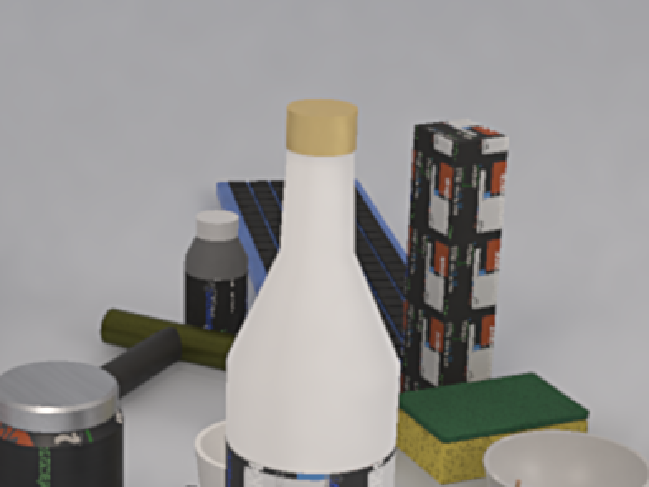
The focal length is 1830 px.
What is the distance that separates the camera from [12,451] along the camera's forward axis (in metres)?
0.938

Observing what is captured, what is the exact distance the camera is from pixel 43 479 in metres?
0.938

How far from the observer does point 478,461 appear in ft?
3.651

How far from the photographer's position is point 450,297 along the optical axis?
1.171m

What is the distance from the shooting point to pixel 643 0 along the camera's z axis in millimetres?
2556

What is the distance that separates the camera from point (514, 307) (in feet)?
4.601

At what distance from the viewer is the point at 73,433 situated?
938 millimetres
